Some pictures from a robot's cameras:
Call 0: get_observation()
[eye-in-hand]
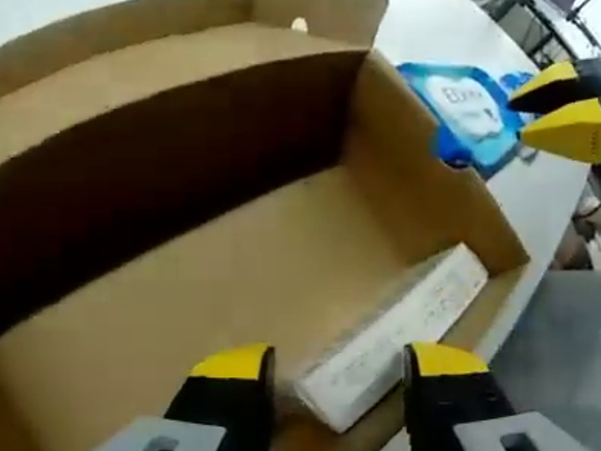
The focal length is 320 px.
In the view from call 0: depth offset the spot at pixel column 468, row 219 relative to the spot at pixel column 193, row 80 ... 41 mm
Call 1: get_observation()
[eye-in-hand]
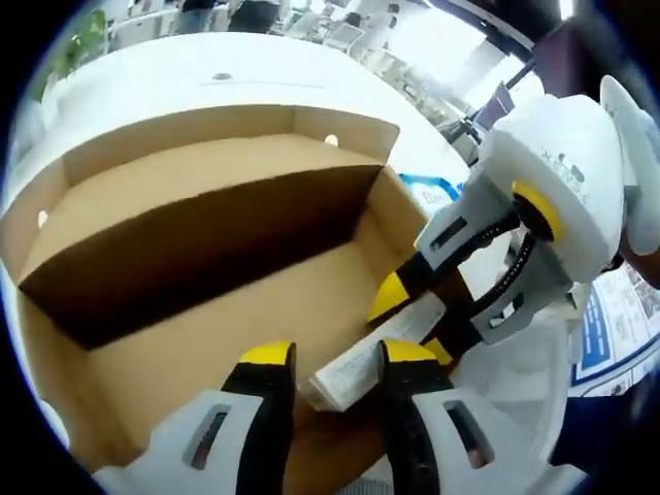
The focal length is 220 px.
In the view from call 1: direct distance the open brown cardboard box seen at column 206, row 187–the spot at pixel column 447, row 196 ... 341 mm
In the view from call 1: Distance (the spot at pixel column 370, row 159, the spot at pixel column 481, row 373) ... 293 mm
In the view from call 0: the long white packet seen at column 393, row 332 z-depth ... 132 mm
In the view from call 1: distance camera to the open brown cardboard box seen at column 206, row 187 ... 90 mm
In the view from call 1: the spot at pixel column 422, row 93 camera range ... 3353 mm
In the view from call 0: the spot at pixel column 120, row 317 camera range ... 155 mm
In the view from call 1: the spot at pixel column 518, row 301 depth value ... 85 mm
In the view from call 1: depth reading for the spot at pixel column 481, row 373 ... 204 mm
